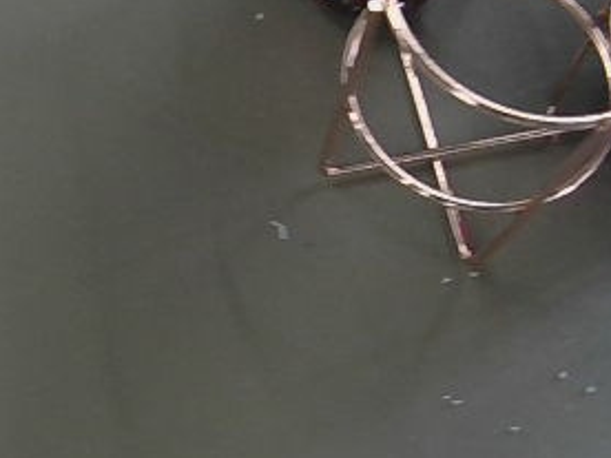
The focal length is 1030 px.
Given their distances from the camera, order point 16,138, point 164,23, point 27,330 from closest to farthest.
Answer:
point 27,330 → point 16,138 → point 164,23

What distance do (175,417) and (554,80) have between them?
19.0cm

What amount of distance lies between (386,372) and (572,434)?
2.54 inches

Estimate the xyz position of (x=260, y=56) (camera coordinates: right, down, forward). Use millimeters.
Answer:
(-17, -65, 385)

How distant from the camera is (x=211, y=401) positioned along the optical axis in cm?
34.0

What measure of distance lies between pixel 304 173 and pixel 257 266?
0.039 metres

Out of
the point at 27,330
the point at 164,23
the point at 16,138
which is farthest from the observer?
the point at 164,23

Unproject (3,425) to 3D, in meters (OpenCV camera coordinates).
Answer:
(-0.098, 0.064, 0.328)

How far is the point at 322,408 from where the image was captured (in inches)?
13.53

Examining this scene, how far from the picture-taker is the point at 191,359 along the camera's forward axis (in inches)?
13.52

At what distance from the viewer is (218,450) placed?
1.098ft

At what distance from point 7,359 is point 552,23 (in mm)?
240

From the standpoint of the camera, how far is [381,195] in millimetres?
373

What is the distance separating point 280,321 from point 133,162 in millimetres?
77

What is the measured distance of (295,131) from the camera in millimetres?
377

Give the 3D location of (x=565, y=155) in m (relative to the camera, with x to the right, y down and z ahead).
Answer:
(0.095, -0.027, 0.388)

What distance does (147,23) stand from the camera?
15.12 inches

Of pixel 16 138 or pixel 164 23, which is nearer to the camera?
pixel 16 138

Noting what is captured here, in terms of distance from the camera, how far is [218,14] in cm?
38.9

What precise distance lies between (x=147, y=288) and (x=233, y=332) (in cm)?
3.3

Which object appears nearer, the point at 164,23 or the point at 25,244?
the point at 25,244

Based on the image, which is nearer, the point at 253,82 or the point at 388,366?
the point at 388,366

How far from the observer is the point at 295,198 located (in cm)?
36.8
